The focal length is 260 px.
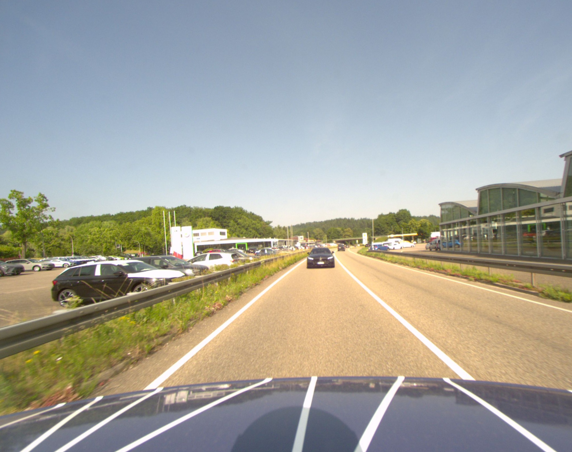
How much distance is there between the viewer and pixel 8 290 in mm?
16276

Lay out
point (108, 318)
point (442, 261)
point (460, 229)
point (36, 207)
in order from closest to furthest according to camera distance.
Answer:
point (108, 318) → point (442, 261) → point (460, 229) → point (36, 207)

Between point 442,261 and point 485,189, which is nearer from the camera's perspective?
point 442,261

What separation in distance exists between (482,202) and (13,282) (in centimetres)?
3979

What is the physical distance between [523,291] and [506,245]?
58.2ft

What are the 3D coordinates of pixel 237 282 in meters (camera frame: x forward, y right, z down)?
(9.83, -1.75, 2.18)

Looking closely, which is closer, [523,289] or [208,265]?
[523,289]

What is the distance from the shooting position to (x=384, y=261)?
22.2 meters

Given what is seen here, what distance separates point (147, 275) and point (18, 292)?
35.5 feet

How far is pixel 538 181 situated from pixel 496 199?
10.2 ft

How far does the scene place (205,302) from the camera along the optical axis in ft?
23.7

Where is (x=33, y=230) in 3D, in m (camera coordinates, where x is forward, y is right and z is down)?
(43.52, -37.52, 1.05)

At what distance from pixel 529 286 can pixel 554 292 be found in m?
2.54

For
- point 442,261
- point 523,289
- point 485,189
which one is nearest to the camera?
point 523,289

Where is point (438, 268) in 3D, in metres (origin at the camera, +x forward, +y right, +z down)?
(12.46, 8.03, 2.25)

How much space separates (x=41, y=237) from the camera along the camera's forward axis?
49.2 m

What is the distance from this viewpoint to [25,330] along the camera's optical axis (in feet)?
24.0

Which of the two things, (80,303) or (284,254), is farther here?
(284,254)

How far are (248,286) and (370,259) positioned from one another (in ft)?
61.3

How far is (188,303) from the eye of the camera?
680 centimetres

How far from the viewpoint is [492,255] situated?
21.3m

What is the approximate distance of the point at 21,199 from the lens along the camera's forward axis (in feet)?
137

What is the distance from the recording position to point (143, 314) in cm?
473
